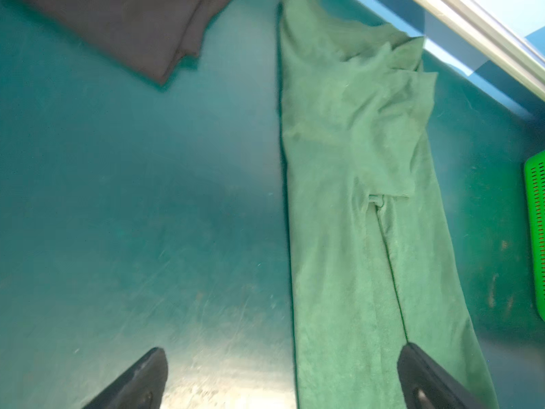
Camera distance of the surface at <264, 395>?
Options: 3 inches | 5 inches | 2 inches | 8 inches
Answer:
8 inches
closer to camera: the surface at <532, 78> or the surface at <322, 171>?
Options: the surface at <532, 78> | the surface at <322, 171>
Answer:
the surface at <322, 171>
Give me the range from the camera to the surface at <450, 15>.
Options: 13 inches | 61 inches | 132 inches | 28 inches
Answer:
13 inches
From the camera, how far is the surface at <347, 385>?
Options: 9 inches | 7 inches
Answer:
9 inches
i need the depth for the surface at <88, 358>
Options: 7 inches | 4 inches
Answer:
7 inches
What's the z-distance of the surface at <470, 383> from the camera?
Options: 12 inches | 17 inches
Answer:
12 inches
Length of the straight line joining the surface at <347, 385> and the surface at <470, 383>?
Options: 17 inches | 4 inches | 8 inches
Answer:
8 inches
